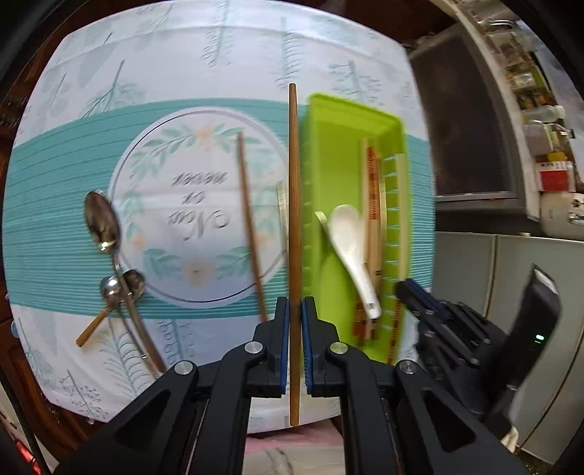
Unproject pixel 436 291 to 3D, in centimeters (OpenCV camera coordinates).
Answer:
(44.6, 13.3, 57.3)

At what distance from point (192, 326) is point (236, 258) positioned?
86 mm

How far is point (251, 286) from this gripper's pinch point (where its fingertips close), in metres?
0.10

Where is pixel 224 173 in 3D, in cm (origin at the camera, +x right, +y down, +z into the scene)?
(-6.4, -7.1, 20.2)

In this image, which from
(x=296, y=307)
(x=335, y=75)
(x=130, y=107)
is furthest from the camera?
(x=335, y=75)

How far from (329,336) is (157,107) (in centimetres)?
25.8

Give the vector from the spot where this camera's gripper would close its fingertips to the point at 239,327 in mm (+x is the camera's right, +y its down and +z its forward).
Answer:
(-52, 48, 89)

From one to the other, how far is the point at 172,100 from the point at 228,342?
10.51 inches

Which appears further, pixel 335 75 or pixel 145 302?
pixel 335 75

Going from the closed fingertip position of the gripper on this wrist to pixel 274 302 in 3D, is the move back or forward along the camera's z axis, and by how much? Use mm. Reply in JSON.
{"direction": "forward", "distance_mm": 97}

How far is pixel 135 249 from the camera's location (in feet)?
0.60

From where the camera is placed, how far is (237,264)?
213mm

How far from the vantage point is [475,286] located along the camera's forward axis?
446mm

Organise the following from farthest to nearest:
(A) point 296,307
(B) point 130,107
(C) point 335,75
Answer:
(C) point 335,75 → (B) point 130,107 → (A) point 296,307

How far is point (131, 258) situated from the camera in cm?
18.2

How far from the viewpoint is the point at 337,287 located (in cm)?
23.9

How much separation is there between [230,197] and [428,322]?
21.2 centimetres

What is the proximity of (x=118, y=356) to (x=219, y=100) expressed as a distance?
1.011ft

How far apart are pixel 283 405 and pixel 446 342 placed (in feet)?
0.71

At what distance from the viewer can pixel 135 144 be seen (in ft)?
0.56

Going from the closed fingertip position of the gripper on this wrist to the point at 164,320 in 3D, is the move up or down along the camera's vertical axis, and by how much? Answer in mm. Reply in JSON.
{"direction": "down", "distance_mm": 41}

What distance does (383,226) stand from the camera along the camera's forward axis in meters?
0.23

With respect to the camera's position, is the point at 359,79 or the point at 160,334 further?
the point at 359,79

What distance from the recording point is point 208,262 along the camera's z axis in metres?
0.21

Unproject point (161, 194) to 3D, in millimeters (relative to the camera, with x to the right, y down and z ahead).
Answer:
(-124, -51, 186)

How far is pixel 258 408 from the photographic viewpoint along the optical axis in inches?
9.18
